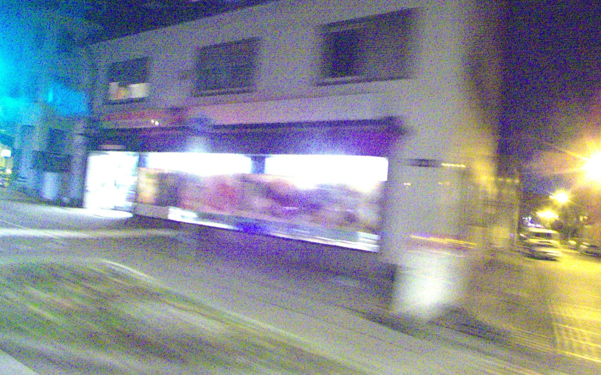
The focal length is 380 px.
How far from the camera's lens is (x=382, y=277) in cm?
893

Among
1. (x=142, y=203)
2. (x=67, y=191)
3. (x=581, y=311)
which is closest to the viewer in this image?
(x=581, y=311)

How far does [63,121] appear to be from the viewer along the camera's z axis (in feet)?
74.6

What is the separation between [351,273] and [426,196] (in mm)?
2482

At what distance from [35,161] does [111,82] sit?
392 inches

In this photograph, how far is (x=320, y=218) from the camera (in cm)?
989

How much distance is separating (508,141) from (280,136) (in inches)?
223

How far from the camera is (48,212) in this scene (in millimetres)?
12519

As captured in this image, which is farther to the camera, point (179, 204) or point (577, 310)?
point (179, 204)

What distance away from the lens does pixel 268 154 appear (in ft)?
35.6

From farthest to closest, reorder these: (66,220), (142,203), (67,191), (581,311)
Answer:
(67,191) → (142,203) → (66,220) → (581,311)

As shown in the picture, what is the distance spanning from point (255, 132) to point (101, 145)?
773cm

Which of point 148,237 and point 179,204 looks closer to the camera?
point 148,237

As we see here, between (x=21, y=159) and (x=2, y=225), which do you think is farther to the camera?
(x=21, y=159)

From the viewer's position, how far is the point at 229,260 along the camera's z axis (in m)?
8.54

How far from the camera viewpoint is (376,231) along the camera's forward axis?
9.02m

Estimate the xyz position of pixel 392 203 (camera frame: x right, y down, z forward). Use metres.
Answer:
(2.24, 0.37, 9.27)

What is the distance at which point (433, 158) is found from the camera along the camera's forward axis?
29.4 feet

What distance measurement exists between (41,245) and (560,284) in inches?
631

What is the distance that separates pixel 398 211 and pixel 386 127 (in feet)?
6.59

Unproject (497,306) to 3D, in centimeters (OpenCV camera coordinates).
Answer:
(414, 241, 795)

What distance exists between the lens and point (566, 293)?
37.4 feet

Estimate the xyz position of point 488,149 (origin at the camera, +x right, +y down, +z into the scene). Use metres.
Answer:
(7.65, -1.46, 15.64)
